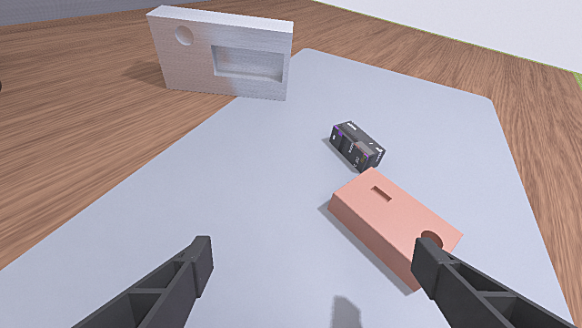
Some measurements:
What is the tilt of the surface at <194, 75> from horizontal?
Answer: 90 deg
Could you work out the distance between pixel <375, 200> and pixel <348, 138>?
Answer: 3 inches
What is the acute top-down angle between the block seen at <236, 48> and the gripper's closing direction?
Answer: 0 deg
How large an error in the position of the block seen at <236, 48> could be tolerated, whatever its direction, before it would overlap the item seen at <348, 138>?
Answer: 4 inches
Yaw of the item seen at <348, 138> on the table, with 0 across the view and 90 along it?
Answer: 60 deg
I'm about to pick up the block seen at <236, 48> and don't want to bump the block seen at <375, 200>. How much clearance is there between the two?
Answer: 6 inches
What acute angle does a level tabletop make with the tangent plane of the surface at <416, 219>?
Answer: 0 deg
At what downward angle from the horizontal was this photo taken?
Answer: 45 deg
